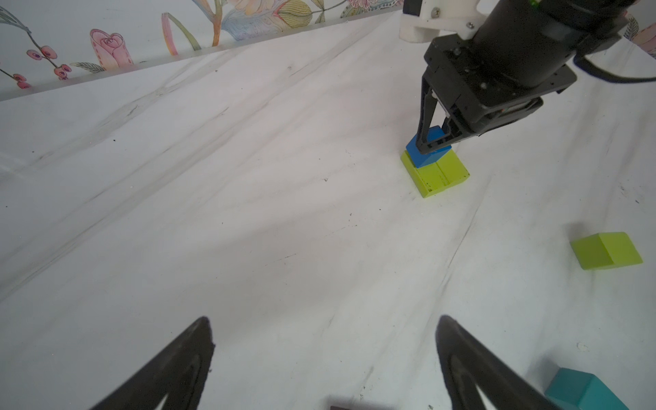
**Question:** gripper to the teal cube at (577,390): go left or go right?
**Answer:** Right

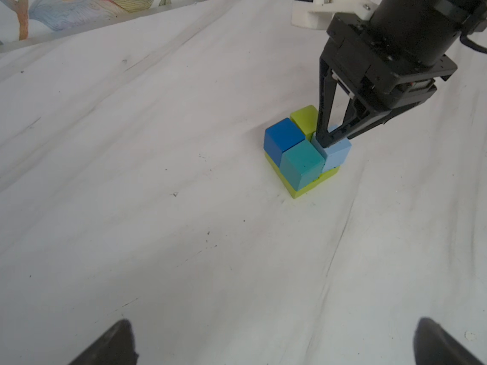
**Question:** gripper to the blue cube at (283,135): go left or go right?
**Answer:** Right

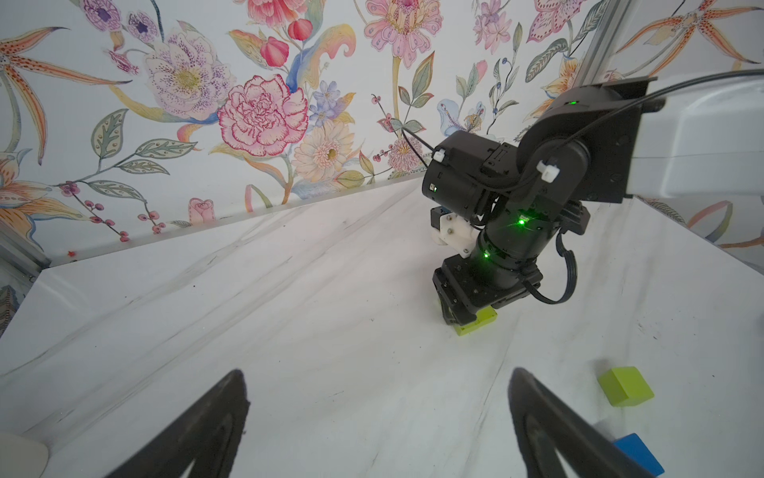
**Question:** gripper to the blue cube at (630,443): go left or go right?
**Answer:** Right

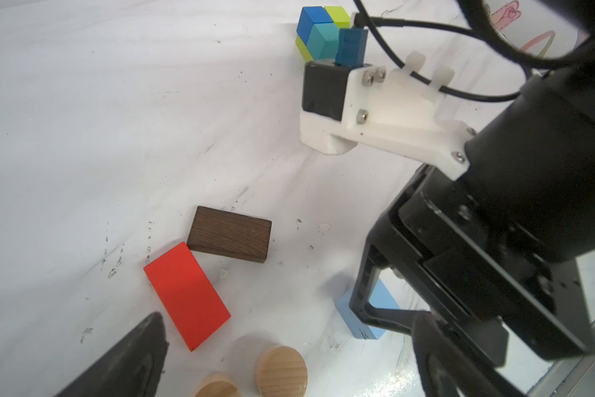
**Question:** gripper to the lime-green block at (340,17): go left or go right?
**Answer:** Right

